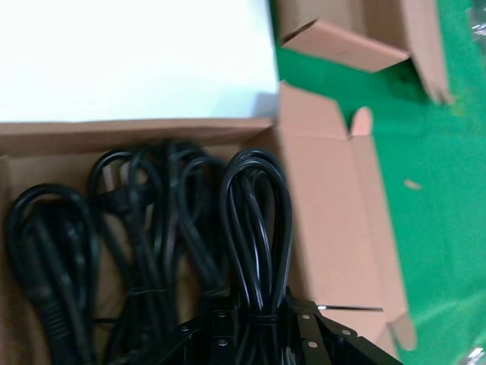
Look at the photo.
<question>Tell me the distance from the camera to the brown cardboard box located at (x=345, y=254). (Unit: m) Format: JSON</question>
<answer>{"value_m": 0.300}</answer>
